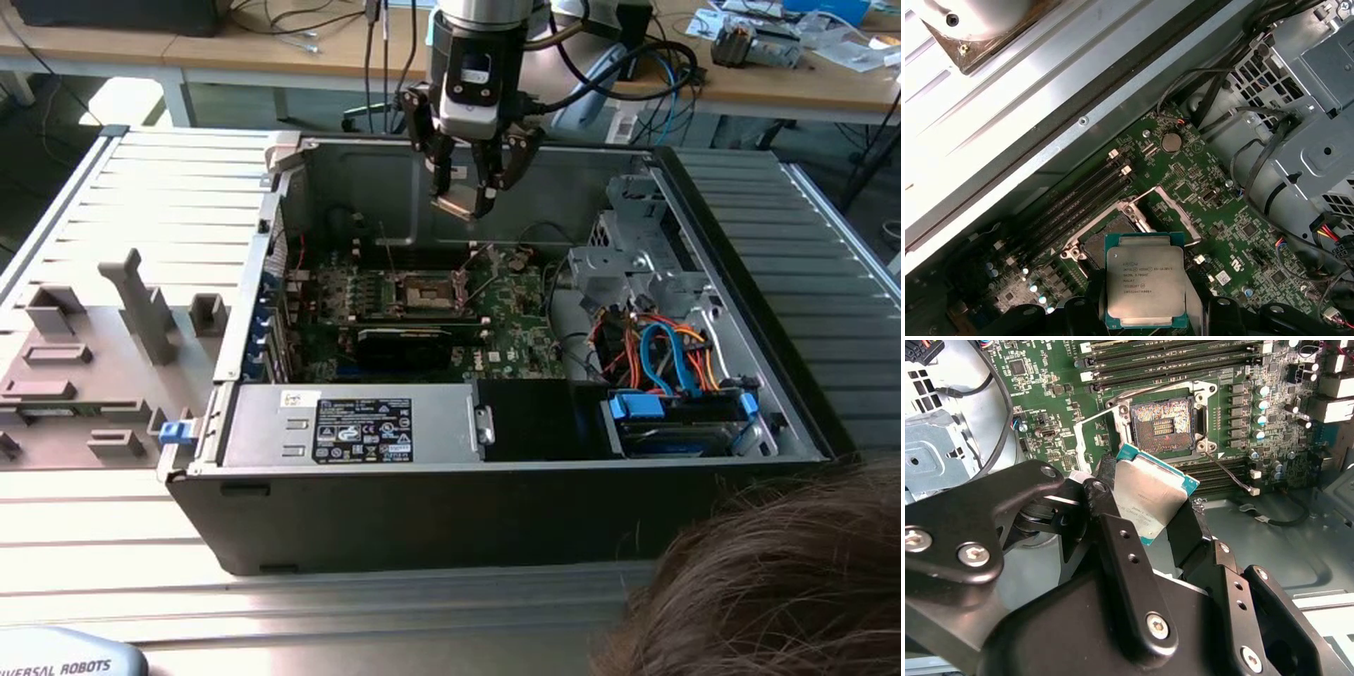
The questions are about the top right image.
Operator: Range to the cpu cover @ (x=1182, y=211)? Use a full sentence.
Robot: Looking through the camera, the cpu cover @ (x=1182, y=211) is about 28.7 cm away.
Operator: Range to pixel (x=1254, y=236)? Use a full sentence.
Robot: Looking through the camera, pixel (x=1254, y=236) is about 29.0 cm away.
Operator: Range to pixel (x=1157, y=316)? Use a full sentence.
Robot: Looking through the camera, pixel (x=1157, y=316) is about 14.3 cm away.
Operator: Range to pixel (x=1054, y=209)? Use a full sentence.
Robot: Looking through the camera, pixel (x=1054, y=209) is about 29.1 cm away.
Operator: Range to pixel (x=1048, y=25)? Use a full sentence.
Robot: Looking through the camera, pixel (x=1048, y=25) is about 30.4 cm away.
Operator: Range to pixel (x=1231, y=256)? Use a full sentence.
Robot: Looking through the camera, pixel (x=1231, y=256) is about 29.0 cm away.
